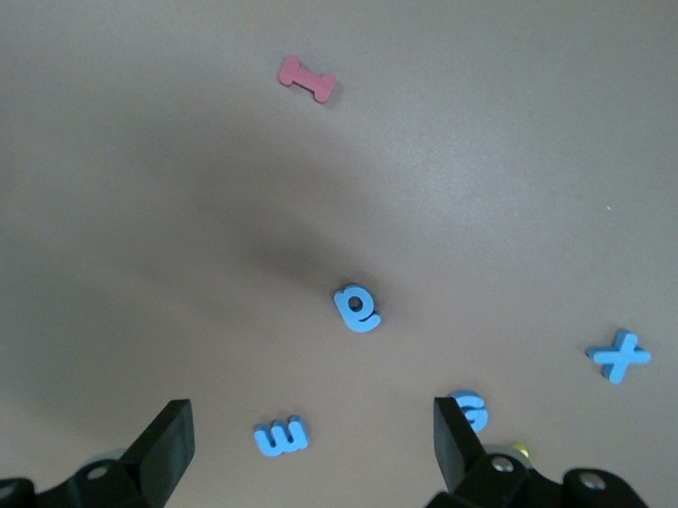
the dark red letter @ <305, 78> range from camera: 24.7 centimeters
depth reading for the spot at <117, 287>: 28.7 centimeters
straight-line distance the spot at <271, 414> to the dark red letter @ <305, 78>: 23.5 centimeters
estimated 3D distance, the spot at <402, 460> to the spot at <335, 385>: 8.1 centimeters
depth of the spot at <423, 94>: 25.1 centimeters
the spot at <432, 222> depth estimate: 26.9 centimeters
